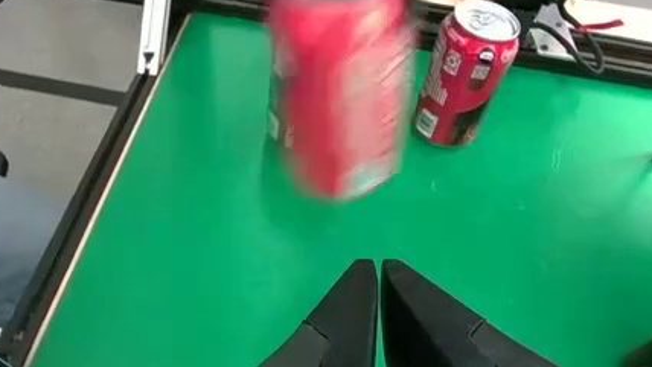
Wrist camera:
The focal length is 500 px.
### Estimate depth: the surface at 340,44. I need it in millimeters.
201 millimeters

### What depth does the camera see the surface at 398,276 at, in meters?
0.094 meters

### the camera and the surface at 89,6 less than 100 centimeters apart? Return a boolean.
false

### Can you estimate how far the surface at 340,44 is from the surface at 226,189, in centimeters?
23.4 centimeters

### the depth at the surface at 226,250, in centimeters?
37.4 centimeters

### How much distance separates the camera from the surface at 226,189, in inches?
16.1 inches

